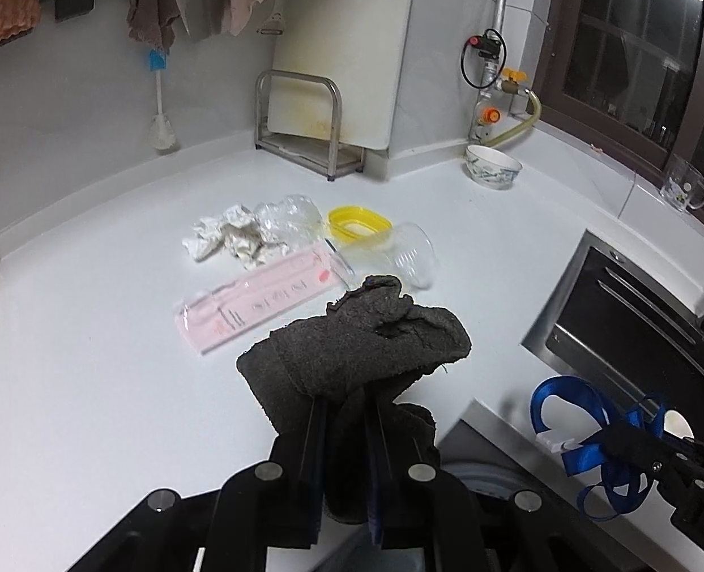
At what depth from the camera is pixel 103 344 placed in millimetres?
261

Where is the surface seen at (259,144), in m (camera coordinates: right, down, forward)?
(-0.181, -0.284, 0.631)

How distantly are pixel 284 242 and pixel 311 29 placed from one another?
0.387m

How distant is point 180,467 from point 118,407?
0.079 metres

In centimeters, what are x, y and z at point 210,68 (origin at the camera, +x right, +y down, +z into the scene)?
(-23.7, -38.0, 47.6)

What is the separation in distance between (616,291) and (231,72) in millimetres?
749

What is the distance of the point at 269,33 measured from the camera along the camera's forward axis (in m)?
0.473

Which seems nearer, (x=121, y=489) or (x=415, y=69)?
(x=121, y=489)

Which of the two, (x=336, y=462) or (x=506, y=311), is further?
(x=506, y=311)

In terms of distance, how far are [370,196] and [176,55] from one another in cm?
40.3

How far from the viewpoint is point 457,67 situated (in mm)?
556

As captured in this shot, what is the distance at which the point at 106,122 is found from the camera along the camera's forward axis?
397 millimetres

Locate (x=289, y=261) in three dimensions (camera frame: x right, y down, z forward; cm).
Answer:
(-6.4, -2.5, 35.2)

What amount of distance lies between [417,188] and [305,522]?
562 mm

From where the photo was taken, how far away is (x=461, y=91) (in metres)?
0.616

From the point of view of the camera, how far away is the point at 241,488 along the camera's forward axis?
66 mm

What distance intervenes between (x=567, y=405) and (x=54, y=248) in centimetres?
66.3

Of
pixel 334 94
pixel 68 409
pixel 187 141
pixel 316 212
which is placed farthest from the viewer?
pixel 187 141

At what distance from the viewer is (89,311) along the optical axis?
11.31 inches

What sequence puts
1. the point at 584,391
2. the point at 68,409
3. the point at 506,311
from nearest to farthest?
the point at 584,391
the point at 68,409
the point at 506,311

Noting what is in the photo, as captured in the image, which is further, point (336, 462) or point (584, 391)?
point (584, 391)

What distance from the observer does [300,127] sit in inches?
21.49

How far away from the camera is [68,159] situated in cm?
37.5
